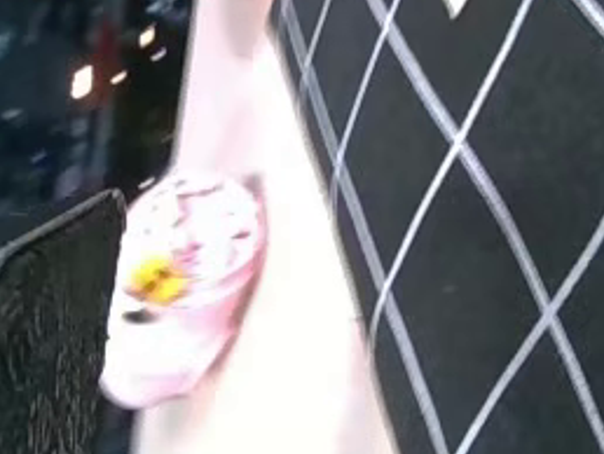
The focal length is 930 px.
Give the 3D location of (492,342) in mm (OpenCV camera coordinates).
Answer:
(27, 17, 132)

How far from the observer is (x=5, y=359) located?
0.072m

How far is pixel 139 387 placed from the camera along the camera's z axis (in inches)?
15.63

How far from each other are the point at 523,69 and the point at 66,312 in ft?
0.246

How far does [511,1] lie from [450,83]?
21mm

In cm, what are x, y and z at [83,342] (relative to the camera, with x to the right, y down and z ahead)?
(-2.1, 1.1, 9.2)

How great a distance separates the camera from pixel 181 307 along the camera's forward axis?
34.4cm

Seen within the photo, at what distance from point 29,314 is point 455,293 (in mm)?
83

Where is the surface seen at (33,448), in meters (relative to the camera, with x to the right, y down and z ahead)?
(-0.022, 0.018, 0.078)

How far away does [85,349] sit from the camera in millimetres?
92

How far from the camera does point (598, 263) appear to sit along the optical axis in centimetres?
10.8

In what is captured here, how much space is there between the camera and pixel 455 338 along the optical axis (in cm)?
14.4

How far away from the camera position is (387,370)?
171mm

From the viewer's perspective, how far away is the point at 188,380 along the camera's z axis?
39.2 centimetres

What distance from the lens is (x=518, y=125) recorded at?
0.424ft
